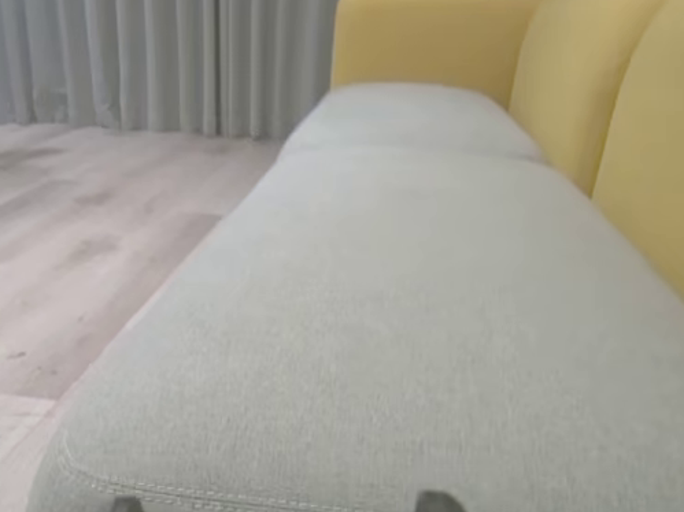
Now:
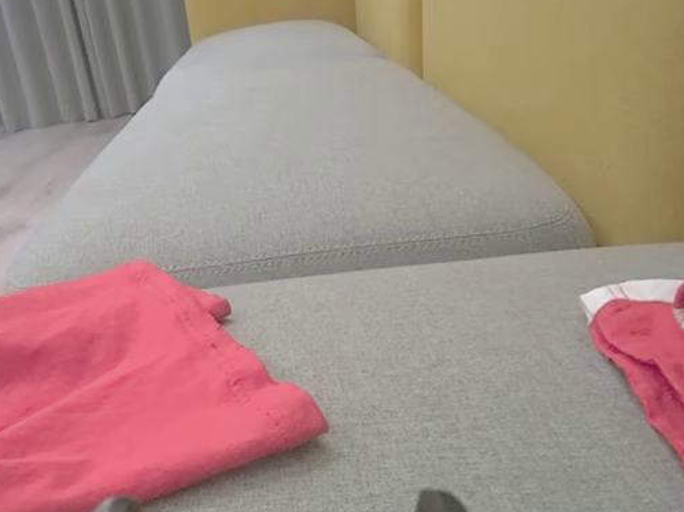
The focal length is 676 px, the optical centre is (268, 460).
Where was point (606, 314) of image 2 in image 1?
out of view
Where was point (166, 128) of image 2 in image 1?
[301, 227]
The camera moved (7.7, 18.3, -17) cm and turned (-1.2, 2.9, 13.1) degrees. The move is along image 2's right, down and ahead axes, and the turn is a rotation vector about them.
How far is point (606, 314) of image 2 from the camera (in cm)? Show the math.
In image 1: out of view, so can't triangulate
Depth ≈ 29.4 cm
